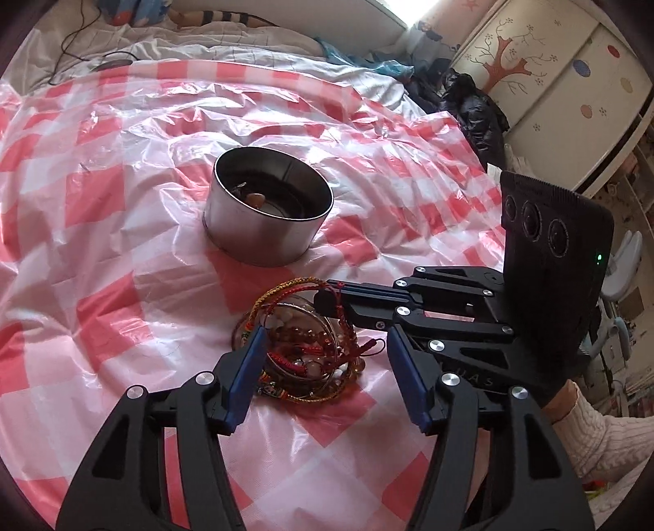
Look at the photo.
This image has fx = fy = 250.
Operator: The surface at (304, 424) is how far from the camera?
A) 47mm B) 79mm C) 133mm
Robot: C)
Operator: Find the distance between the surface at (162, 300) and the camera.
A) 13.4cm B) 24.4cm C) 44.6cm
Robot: A)
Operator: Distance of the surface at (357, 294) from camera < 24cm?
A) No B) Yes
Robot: B)
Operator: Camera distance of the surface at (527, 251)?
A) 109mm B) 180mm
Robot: A)
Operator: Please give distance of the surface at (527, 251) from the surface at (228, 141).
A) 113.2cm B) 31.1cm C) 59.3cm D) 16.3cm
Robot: B)
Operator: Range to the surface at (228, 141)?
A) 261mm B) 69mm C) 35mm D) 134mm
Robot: A)
